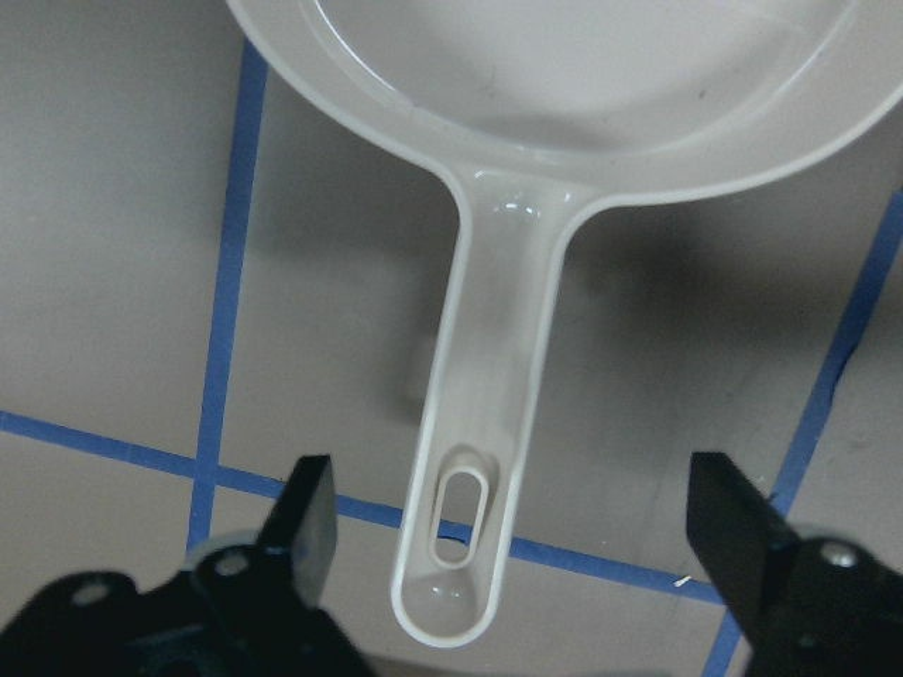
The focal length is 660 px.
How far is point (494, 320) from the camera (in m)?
0.22
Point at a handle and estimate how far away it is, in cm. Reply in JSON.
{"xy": [518, 222], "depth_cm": 21.7}
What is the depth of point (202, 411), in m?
0.28
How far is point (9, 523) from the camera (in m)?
0.30
